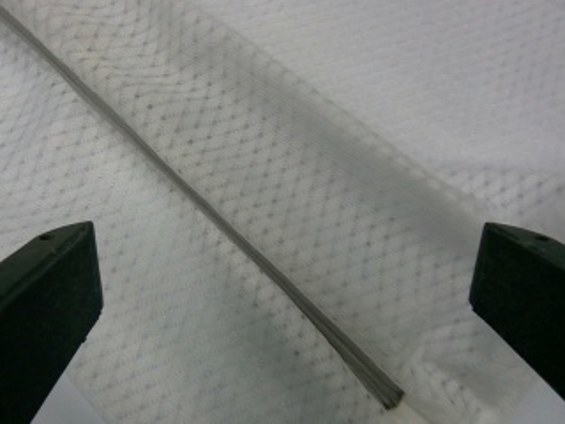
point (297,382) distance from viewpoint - 5.6 in.
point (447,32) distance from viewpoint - 7.7 in.
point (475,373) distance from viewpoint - 5.8 in.
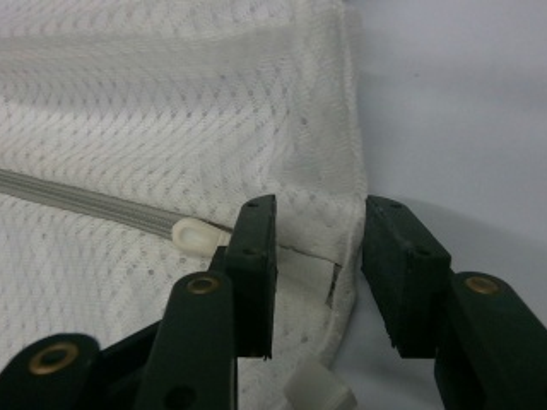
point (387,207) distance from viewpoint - 3.5 in.
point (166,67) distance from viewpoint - 5.7 in.
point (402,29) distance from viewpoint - 5.1 in.
